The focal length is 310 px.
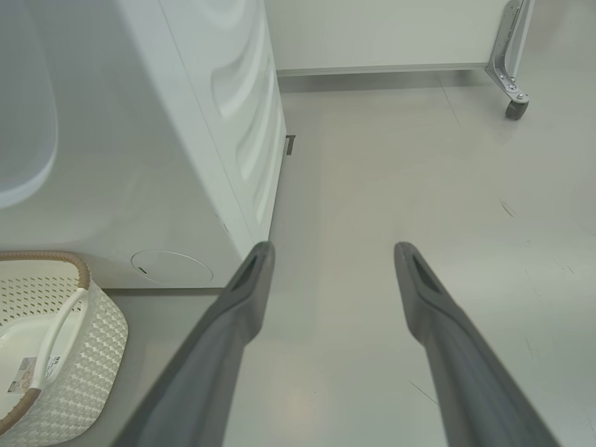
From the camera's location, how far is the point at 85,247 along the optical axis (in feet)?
1.295

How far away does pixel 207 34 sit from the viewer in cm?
30.3

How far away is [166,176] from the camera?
28.9cm

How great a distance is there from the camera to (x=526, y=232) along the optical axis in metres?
0.485

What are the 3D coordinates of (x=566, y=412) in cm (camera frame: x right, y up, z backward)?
(31.6, -22.4, -32.4)

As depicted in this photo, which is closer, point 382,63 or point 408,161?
point 408,161

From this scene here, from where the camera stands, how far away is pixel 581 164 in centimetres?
56.5

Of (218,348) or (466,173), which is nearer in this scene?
(218,348)

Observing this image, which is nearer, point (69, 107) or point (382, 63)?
point (69, 107)

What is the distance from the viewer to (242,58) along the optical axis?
1.317 ft

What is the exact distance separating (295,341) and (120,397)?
23.9 centimetres

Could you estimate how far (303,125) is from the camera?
762 millimetres

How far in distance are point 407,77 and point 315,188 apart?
51.1cm

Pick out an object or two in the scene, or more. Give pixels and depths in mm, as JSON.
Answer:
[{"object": "castor wheel", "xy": [514, 109], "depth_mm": 660}, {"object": "small round cover", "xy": [171, 267], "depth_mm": 421}]

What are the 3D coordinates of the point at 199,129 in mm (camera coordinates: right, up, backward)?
(-91, 87, -288)

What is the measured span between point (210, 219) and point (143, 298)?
25.7cm

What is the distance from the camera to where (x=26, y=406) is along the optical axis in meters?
0.284

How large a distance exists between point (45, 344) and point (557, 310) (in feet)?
2.025
